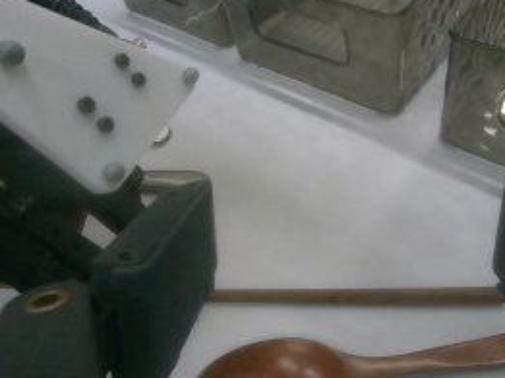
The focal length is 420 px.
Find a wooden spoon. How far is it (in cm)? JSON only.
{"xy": [314, 375], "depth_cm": 17.4}
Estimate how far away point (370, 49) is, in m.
0.25
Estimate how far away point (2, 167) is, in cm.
12.2
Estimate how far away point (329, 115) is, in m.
0.30
